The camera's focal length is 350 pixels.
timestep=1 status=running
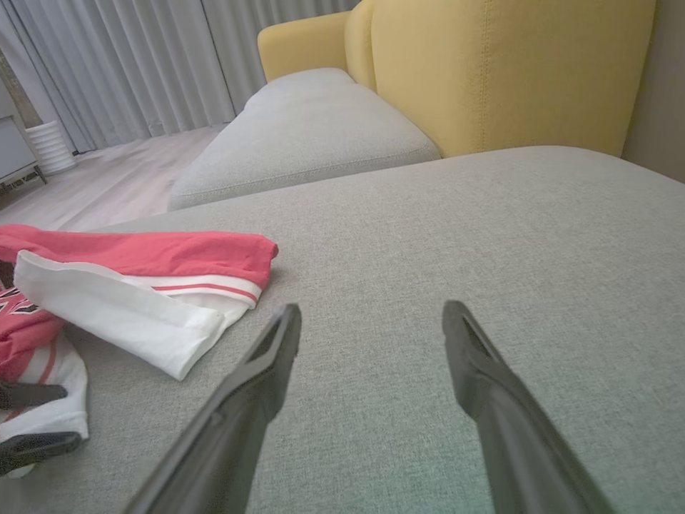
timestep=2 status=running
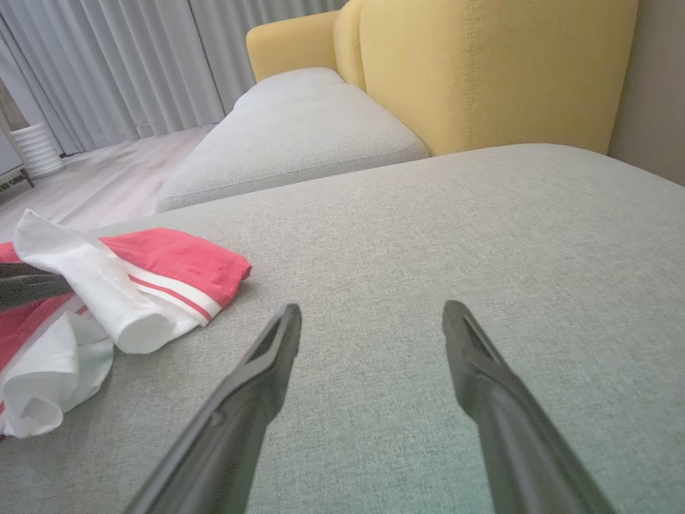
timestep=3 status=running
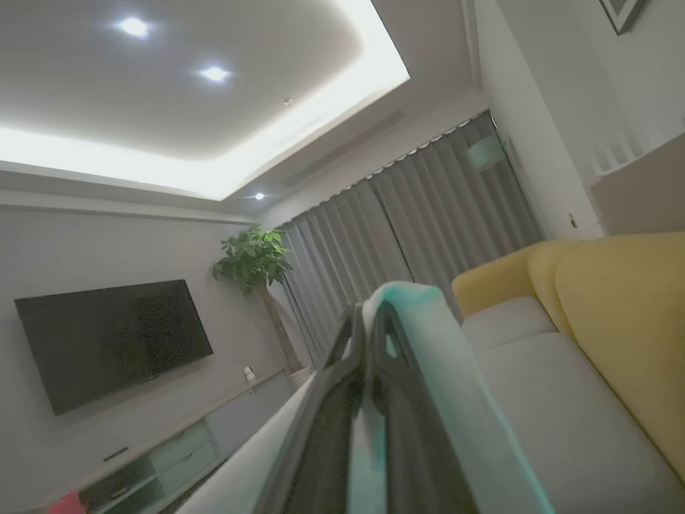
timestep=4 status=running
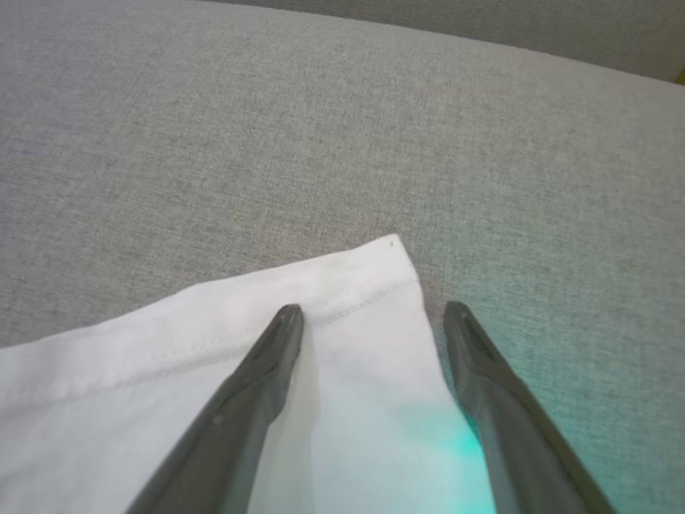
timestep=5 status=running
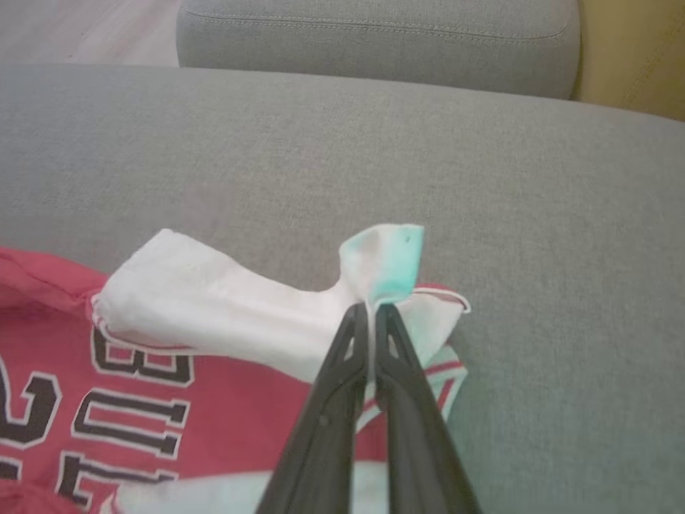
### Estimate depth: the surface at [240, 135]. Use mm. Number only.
295

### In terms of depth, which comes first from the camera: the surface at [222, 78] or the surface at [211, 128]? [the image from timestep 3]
surface at [222, 78]

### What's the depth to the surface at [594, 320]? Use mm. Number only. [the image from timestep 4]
106

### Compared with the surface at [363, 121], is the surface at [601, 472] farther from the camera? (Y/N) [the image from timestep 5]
N.

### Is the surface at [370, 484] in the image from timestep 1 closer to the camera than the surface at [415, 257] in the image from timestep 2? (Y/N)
Y.

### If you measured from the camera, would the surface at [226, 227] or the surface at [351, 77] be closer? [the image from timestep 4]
surface at [226, 227]

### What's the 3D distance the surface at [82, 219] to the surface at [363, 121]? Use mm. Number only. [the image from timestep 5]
220

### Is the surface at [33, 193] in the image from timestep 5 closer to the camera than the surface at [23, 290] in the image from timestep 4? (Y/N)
N.

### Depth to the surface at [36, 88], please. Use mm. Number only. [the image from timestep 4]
158

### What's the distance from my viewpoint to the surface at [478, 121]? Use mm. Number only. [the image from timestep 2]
613

